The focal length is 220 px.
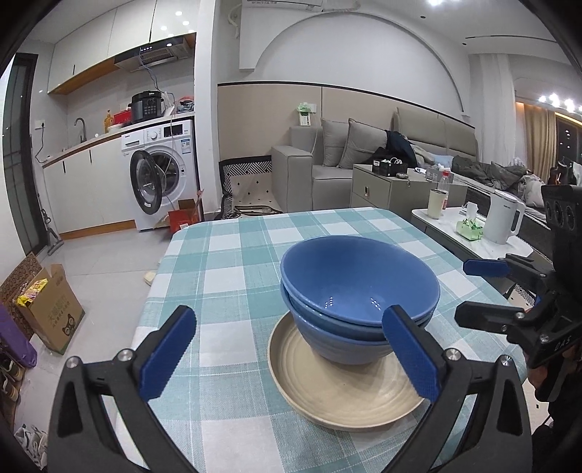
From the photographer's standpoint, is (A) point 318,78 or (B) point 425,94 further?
(B) point 425,94

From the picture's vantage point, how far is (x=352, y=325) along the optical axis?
15.0 cm

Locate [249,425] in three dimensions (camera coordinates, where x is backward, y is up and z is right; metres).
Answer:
(-0.171, -0.191, -0.041)

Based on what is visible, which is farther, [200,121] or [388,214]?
[200,121]

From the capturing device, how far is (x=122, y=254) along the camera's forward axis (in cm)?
130.6

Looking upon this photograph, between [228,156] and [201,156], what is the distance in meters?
0.574

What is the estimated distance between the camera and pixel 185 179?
152.6 centimetres

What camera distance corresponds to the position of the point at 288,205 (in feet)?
5.269

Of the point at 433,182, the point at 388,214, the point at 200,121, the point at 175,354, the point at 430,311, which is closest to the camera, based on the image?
the point at 175,354

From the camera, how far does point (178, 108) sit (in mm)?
1361

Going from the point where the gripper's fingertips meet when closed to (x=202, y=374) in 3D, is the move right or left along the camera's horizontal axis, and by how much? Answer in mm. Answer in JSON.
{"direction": "left", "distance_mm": 106}

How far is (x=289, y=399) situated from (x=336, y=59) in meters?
2.651

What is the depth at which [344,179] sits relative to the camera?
1569 millimetres

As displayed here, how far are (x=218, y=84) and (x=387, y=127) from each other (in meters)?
1.898

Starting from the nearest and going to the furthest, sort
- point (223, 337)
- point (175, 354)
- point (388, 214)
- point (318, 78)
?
point (175, 354)
point (223, 337)
point (388, 214)
point (318, 78)

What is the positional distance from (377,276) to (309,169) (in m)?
1.343

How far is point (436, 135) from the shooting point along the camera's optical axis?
2.199 meters

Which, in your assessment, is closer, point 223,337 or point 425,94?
point 223,337

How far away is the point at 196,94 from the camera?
1.263 metres

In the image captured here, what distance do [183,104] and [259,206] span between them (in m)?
1.141

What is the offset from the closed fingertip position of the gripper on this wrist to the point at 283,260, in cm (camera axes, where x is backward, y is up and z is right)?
(-9.2, 1.6, -0.5)

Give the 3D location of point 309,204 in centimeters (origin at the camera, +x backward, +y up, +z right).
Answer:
(-163.0, 27.4, 14.3)

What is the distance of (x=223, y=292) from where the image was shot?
0.366 metres

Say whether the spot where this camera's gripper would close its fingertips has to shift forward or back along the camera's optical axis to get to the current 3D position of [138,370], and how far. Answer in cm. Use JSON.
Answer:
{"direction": "back", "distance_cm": 7.5}

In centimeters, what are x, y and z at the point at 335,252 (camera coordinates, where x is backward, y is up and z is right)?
(-27.5, -1.4, 5.8)

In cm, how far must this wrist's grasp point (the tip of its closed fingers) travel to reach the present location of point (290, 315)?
15.0

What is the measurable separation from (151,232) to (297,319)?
184.0 cm
